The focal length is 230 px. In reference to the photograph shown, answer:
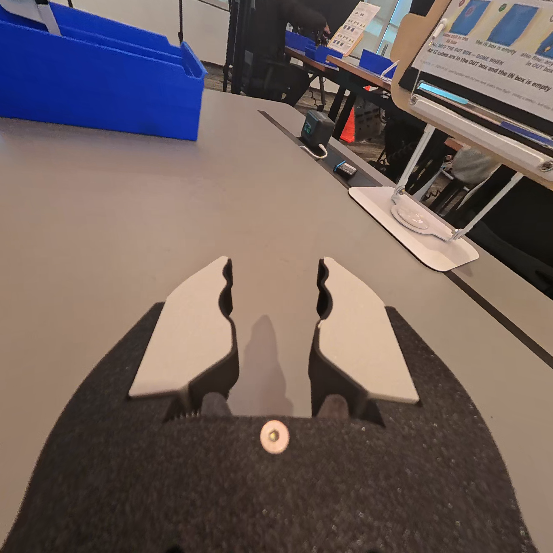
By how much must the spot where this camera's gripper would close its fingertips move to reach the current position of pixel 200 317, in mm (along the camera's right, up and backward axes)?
(-28, -24, 59)

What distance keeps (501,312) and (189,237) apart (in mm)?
428

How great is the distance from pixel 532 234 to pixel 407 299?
0.989m

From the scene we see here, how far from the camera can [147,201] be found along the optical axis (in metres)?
0.279

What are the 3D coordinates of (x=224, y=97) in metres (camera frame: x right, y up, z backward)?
(-0.143, 0.488, -0.633)

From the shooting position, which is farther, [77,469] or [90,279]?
[90,279]

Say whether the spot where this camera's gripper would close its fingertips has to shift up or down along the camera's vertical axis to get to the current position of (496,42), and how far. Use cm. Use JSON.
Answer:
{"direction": "up", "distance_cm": 26.8}

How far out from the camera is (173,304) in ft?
0.297

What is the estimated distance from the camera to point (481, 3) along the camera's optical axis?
28.3 cm

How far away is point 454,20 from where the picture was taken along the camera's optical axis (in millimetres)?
304

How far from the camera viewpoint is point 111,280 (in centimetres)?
20.1

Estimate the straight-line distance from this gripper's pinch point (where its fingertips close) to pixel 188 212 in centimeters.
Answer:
19.2

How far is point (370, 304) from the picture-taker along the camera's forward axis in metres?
0.092

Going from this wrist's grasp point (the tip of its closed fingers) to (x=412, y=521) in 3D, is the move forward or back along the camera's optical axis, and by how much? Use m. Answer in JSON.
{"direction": "back", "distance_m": 0.104}

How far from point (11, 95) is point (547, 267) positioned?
4.807ft

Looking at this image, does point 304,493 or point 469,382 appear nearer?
point 304,493

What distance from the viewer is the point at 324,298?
0.100 metres

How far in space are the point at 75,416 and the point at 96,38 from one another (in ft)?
2.111

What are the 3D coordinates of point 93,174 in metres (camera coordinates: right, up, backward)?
(-0.225, 0.124, -0.285)

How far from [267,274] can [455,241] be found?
1.259 ft

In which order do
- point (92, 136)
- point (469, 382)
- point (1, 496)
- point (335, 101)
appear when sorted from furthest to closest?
point (335, 101)
point (92, 136)
point (469, 382)
point (1, 496)

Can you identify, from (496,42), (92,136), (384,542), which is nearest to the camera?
(384,542)

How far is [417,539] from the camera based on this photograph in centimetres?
3.7

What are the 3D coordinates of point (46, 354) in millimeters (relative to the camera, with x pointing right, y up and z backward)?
(-153, -52, -154)

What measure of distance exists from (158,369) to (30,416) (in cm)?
13.8

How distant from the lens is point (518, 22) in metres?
0.261
